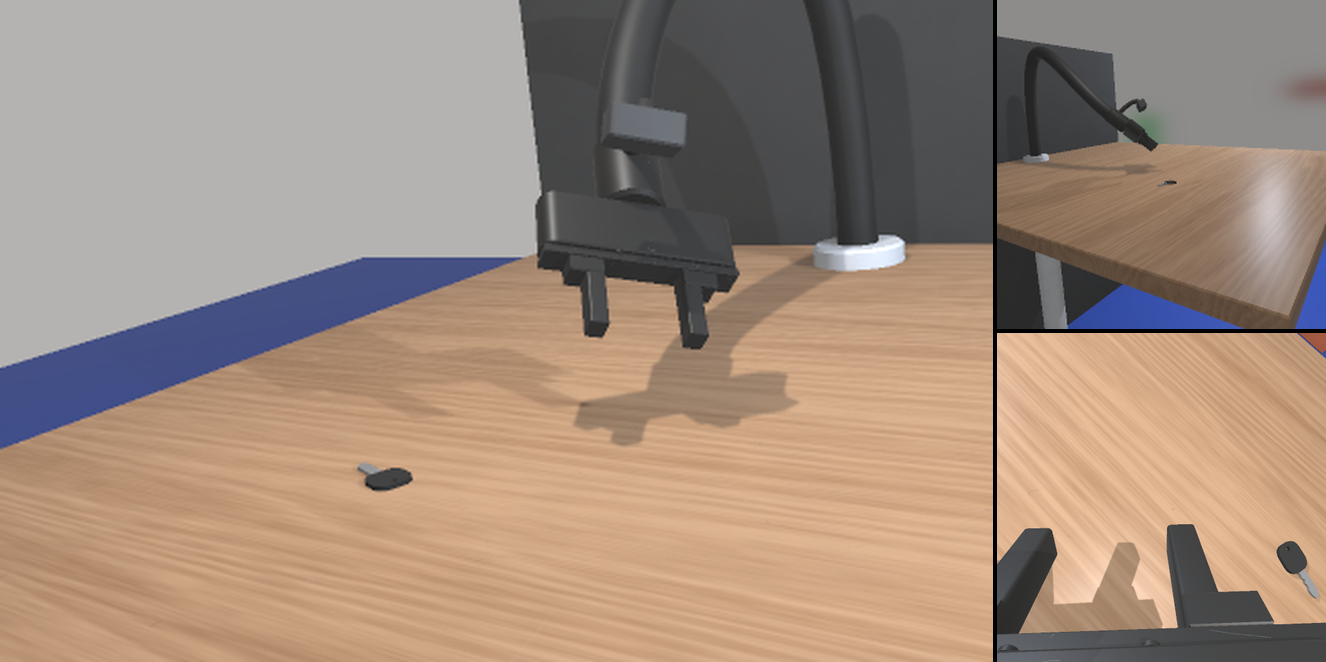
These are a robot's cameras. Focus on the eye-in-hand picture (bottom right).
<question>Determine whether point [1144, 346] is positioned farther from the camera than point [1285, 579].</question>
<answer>yes</answer>
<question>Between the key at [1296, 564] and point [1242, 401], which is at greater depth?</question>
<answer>point [1242, 401]</answer>
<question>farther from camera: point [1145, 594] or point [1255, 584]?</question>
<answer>point [1255, 584]</answer>
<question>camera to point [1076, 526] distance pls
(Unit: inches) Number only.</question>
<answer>6.8</answer>
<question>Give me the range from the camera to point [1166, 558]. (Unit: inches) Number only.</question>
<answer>7.3</answer>
